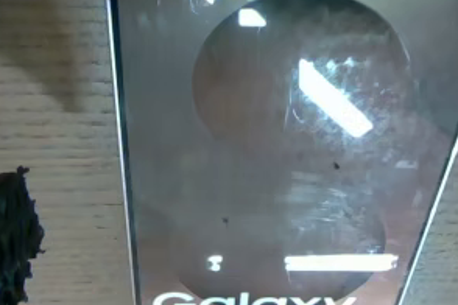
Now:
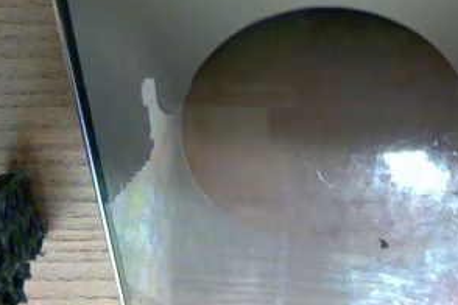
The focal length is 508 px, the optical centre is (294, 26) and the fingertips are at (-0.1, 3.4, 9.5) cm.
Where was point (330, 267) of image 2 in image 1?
[294, 182]
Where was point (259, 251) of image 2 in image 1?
[242, 167]
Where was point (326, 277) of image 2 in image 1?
[290, 190]
